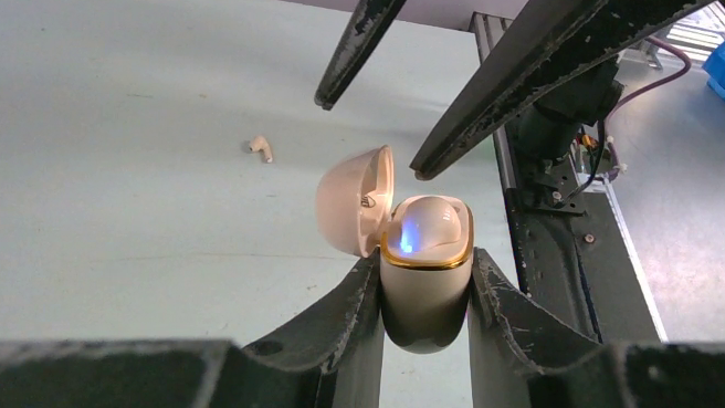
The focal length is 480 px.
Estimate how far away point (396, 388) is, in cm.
35.2
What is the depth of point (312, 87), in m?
0.563
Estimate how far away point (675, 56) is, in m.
0.810
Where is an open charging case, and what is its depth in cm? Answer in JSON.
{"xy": [428, 303], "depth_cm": 11.1}
